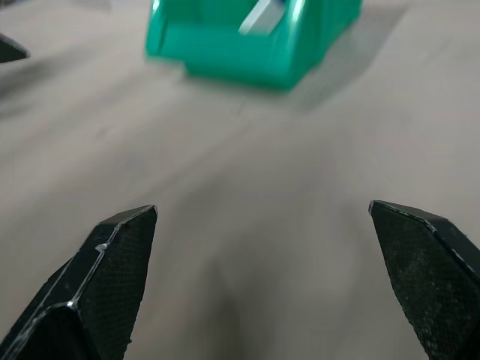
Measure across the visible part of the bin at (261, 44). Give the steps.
Real size ≈ 13.1 cm
Endpoints: (145, 44), (331, 44)
Size in pixels = 331 - 145 = 186 px
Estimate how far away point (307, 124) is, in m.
0.161
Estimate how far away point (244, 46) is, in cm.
18.3
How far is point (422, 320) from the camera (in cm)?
7.3
